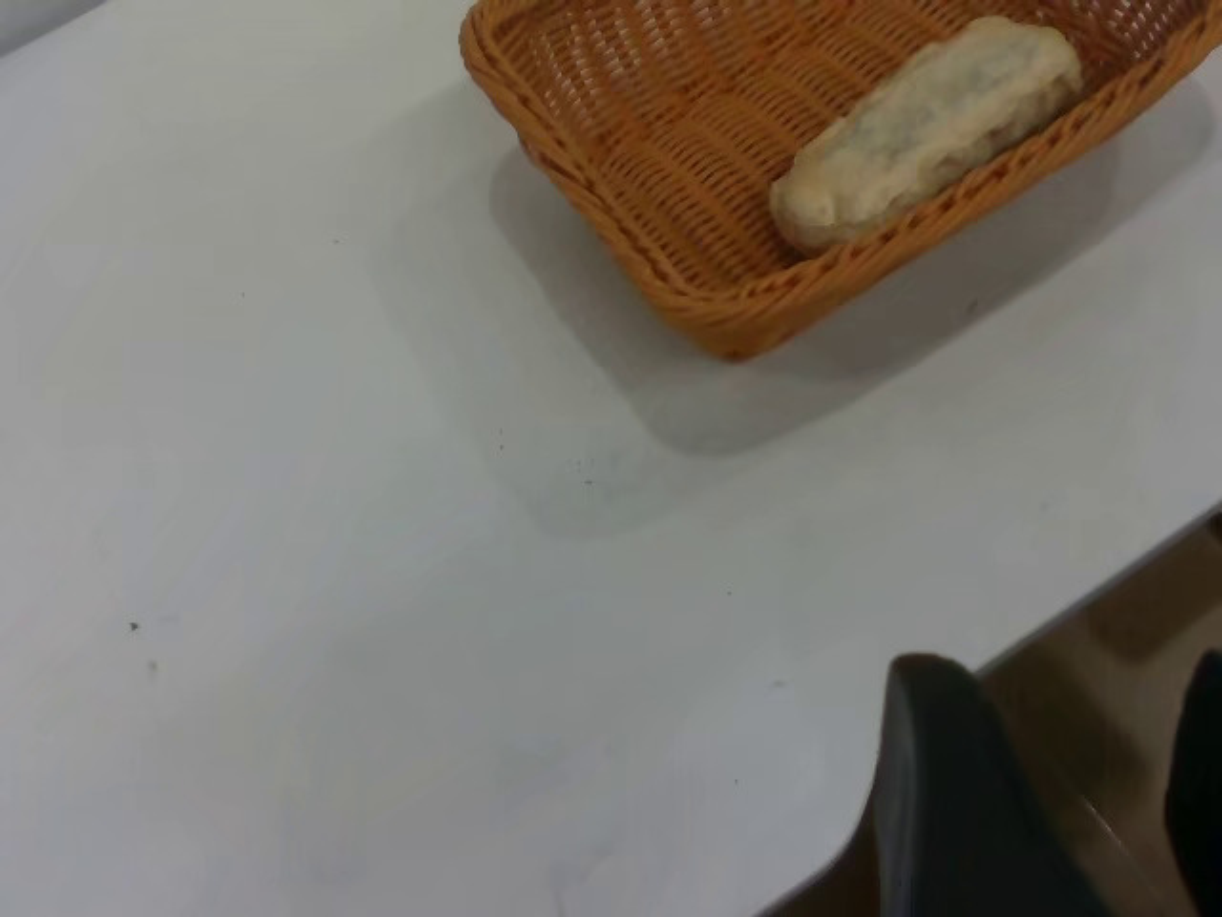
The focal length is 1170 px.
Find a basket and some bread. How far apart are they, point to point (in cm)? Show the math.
Basket: pixel (590, 190), depth ≈ 43.4 cm
Bread: pixel (925, 128), depth ≈ 47.1 cm
Gap in the image plane ≈ 13.7 cm
Depth gap = 47.1 - 43.4 = 3.7 cm
Distance = √(gap in the image plane² + depth gap²) = √(13.7² + 3.7²) = 14.2 cm
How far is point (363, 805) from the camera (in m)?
0.43
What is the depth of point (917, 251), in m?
0.42
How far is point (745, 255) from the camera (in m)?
0.51
